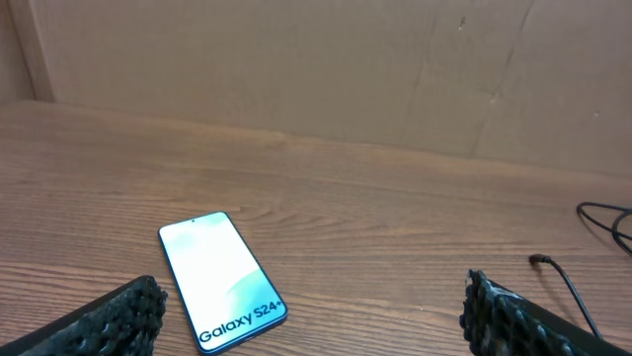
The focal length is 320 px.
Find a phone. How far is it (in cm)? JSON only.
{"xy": [235, 308], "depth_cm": 26.7}
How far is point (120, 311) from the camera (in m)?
0.077
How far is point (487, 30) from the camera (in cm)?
52.9
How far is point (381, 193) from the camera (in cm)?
47.2
